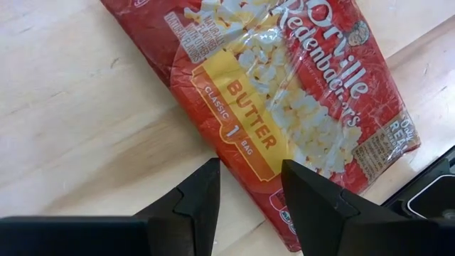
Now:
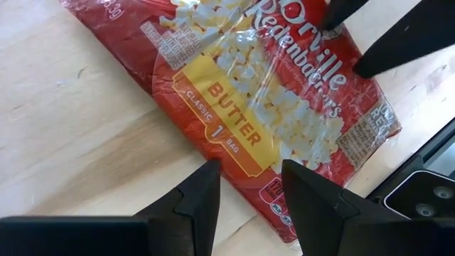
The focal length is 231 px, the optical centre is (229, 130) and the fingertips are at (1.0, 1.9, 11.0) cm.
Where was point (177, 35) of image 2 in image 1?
[200, 29]
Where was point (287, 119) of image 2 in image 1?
[304, 124]
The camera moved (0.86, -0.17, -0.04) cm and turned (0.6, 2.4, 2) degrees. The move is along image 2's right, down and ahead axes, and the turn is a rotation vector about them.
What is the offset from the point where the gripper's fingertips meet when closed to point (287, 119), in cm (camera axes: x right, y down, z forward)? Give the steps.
Same point in image 1: (304, 124)
Lens distortion: small
Without the rotation = (304, 124) rotated by (-0.6, -2.4, -2) degrees = (293, 124)
Disparity in x = 293 - 287 = 6 px, too small to triangulate
Estimated depth ≈ 11.8 cm
Right of the camera = (x - centre x) · depth / focal length = (287 - 229) · 11.8 / 231 = 3.0 cm
Down from the camera = (y - centre y) · depth / focal length = (119 - 130) · 11.8 / 231 = -0.6 cm
Offset = (right, down, depth) - fingertips = (3.0, -0.6, 11.8) - (1.0, 1.9, 11.0) = (2.0, -2.5, 0.8) cm
Between the fingers? no
